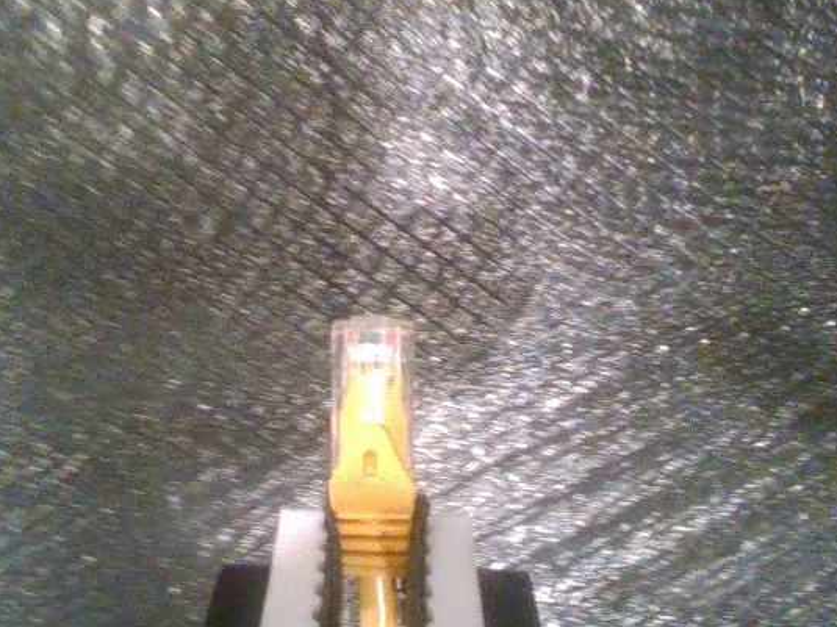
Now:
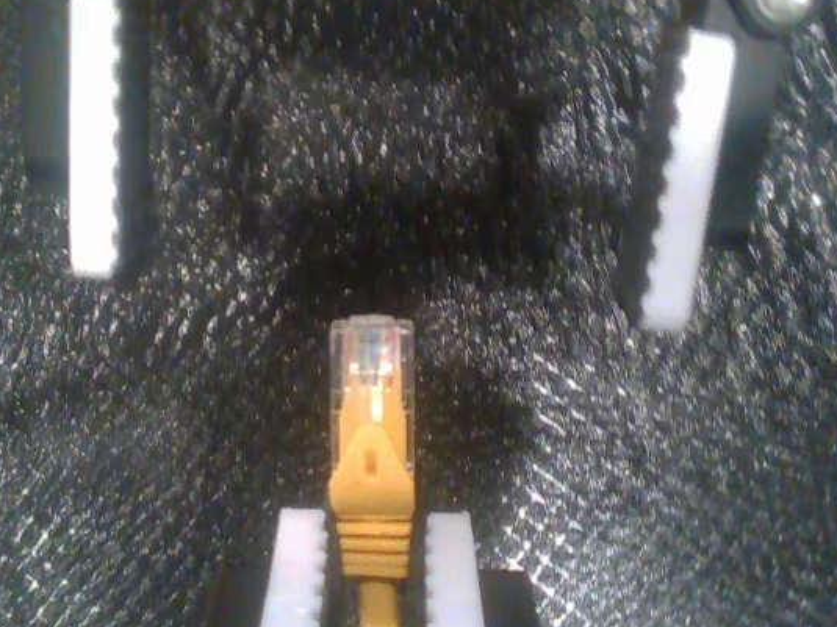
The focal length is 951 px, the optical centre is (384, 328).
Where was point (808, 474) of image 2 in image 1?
[695, 79]
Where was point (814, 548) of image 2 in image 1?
[693, 174]
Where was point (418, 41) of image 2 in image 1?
out of view
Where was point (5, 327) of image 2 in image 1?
out of view
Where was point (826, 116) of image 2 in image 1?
out of view
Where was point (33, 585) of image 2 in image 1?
out of view
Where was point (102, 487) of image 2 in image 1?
out of view
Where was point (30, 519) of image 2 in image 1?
out of view
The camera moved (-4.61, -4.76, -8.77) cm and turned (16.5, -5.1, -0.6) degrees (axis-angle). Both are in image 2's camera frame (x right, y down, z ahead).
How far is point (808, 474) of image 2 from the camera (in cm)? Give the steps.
Same point in image 1: (695, 79)
Lens distortion: small
Corrected for the turn = (695, 79) rotated by (-16.5, 5.1, 0.6) degrees = (781, 359)
Shift in y = 359 − 474 = -115 px
Pixels from centre = 359 − 328 = 31 px
Depth = (focal length × move down − pixels from centre × move ahead) ÷ shift = (951 × (-4.76) − 31 × (-8.77)) ÷ (-115) = (-4526.76 − (-271.87)) ÷ (-115) = -4254.89 ÷ (-115) = 37.0 cm
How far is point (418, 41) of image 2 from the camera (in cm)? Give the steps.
Same point in image 1: out of view, so can't triangulate
Depth ≈ 40.1 cm
